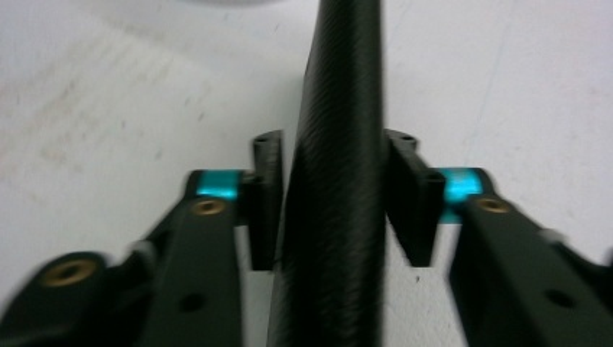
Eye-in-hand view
Q: checking depth order, the black case at (340, 180) or the surface at (216, 234) nearer the camera?
A: The surface at (216, 234).
Q: checking depth order, the surface at (350, 165) or the surface at (133, 281) nearer the camera?
A: The surface at (133, 281).
Q: checking depth order, the surface at (366, 67) or the surface at (18, 83) nearer the camera?
A: The surface at (366, 67).
Q: Tell me the distance from the viewpoint to the surface at (492, 73).
A: 20.6 cm.
Q: What's the camera's distance to the surface at (75, 119)?
A: 18.2 cm.
Q: Kindly provide the distance between the surface at (75, 119) and the black case at (340, 180).
A: 17.5 cm.
Q: I need the actual distance from the surface at (18, 83) to the surface at (133, 281), not the on-screen one.
A: 20.7 cm.
